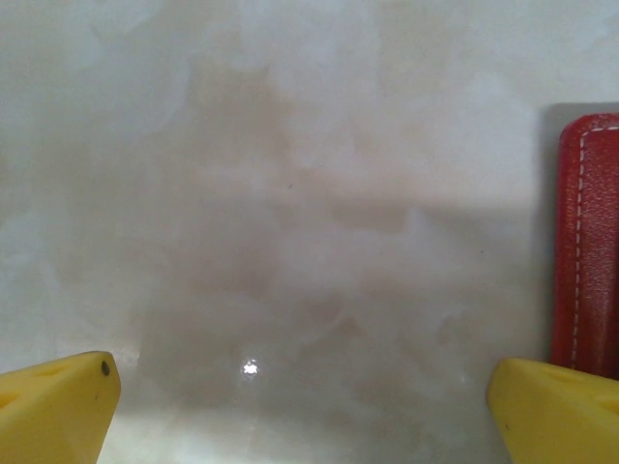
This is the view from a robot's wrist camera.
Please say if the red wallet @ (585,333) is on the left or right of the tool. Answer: right
